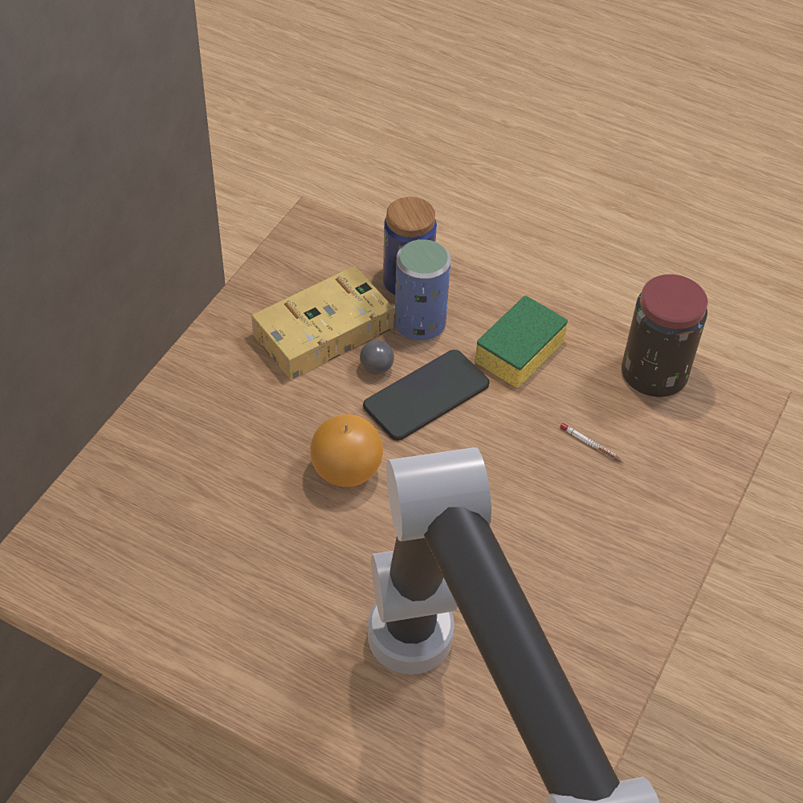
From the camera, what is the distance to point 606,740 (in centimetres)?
137.8

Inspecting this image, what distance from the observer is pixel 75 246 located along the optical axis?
5.591 ft

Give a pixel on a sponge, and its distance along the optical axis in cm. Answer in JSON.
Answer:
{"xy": [520, 341], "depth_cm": 166.0}

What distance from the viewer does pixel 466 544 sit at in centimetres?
108.7

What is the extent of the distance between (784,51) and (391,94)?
3.365 ft

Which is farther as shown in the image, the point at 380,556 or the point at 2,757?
the point at 2,757

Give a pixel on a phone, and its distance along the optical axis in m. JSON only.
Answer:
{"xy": [425, 394], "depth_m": 1.646}

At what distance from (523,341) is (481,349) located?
53 mm

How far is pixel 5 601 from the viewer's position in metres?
1.461

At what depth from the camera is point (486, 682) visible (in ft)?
4.643

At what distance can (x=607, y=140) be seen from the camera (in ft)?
10.533

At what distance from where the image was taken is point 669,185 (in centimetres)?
311.7

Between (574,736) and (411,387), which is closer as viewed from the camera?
(574,736)

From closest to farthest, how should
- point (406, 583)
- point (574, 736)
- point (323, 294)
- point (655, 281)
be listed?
point (574, 736)
point (406, 583)
point (655, 281)
point (323, 294)

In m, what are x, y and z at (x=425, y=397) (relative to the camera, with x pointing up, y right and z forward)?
(0.005, 0.029, 1.643)

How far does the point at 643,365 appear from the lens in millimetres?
1624

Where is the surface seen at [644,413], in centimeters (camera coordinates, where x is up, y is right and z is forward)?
(-1.4, 29.7, 164.7)

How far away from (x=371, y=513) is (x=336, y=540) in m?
0.054

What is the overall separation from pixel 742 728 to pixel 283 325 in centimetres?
114.3
